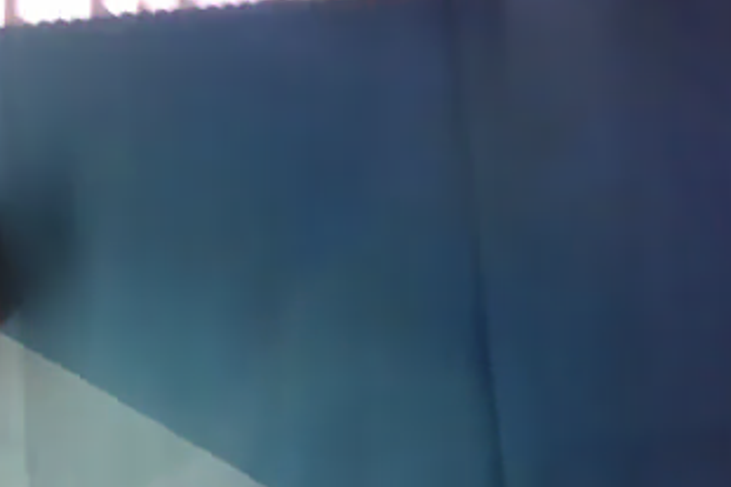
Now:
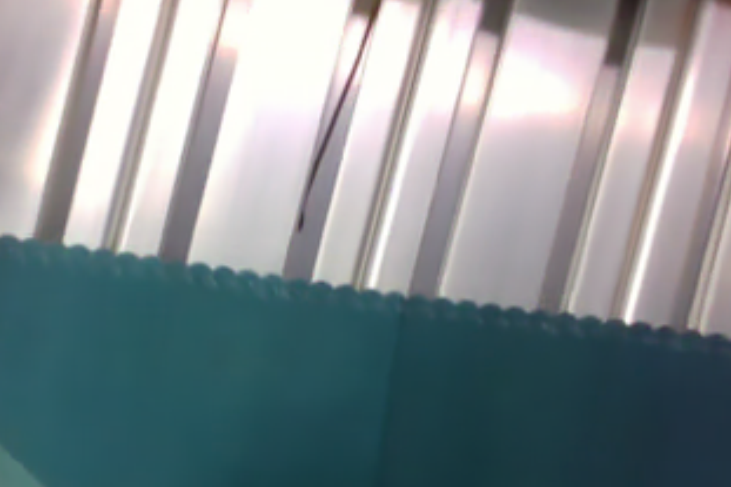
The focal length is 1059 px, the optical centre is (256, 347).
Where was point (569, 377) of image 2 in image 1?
[123, 51]
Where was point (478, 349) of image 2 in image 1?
[58, 47]
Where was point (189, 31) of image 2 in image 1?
out of view
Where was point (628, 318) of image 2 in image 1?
[155, 5]
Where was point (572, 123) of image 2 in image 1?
out of view
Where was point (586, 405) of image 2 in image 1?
[138, 67]
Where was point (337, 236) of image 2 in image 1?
out of view
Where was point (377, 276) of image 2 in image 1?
out of view
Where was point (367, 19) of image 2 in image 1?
out of view
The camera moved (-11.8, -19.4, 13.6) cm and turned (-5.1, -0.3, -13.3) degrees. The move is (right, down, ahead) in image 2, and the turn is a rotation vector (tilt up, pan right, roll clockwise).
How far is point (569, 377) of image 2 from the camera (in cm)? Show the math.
In image 1: (123, 51)
Lens distortion: small
Without the rotation = (123, 51) rotated by (5.1, 0.3, 13.3) degrees = (210, -76)
Parallax in y = -76 − 377 = -453 px
Pixels from centre = -76 − 347 = -423 px
Depth = (focal length × move down − pixels from centre × move ahead) / parallax = (1059 × (-19.4) − (-423) × 13.6) / (-453) = (-20544.6 − (-5752.8)) / (-453) = -14791.8 / (-453) = 32.7 cm
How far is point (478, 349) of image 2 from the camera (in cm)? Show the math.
In image 1: (58, 47)
Lens distortion: small
Without the rotation = (58, 47) rotated by (5.1, 0.3, 13.3) degrees = (145, -95)
Parallax in y = -95 − 349 = -444 px
Pixels from centre = -95 − 347 = -442 px
Depth = (focal length × move down − pixels from centre × move ahead) / parallax = (1059 × (-19.4) − (-442) × 13.6) / (-444) = (-20544.6 − (-6011.2)) / (-444) = -14533.4 / (-444) = 32.7 cm
